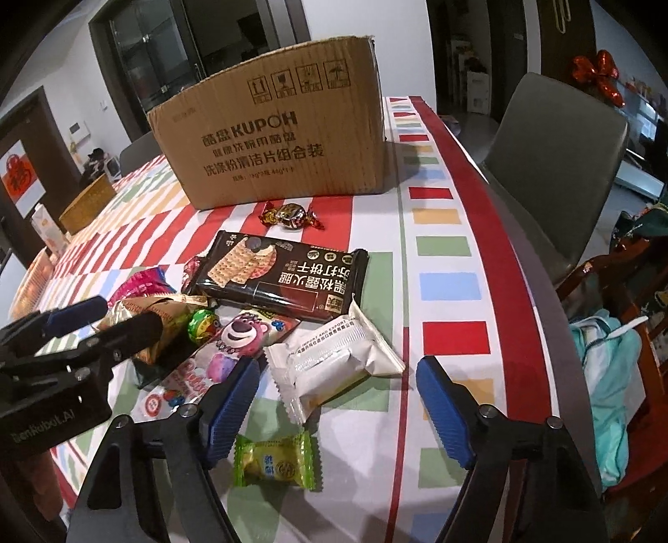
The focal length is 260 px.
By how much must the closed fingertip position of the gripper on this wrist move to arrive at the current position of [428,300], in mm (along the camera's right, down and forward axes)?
(56, -28, 27)

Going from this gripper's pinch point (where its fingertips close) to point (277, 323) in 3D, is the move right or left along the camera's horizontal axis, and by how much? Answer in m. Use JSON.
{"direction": "left", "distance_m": 0.039}

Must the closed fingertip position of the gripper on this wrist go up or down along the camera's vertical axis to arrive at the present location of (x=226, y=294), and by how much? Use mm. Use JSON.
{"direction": "up", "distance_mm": 32}

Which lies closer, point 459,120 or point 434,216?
point 434,216

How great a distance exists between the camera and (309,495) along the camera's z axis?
0.10 m

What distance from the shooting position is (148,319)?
0.360 ft

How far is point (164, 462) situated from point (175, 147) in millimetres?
288

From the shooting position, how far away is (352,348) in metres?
0.12

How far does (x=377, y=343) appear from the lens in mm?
122

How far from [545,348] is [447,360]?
0.07 m

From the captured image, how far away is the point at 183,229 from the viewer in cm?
27.2

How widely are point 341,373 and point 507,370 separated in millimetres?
95

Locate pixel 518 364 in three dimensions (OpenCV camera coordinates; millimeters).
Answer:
(106, 45, 118)

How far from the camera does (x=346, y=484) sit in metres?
0.10

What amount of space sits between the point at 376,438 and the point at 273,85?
248 millimetres

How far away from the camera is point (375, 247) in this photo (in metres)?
0.19

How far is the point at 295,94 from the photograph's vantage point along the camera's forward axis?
0.16 m

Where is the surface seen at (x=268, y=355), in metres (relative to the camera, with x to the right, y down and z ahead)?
(-0.039, 0.038, 0.138)

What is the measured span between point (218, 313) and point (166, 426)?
0.13 m

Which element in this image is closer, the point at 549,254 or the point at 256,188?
the point at 256,188

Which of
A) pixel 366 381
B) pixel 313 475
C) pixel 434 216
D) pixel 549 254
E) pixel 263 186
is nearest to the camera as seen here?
pixel 313 475

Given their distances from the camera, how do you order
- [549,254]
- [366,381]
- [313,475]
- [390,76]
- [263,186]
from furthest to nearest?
[390,76], [549,254], [263,186], [366,381], [313,475]

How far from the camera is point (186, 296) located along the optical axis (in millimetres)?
164

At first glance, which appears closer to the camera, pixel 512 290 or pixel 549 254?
pixel 512 290

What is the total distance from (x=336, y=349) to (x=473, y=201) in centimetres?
18.9

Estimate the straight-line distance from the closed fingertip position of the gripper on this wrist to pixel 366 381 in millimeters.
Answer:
21

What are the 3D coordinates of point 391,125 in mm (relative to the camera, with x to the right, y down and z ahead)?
(88, -266, 356)
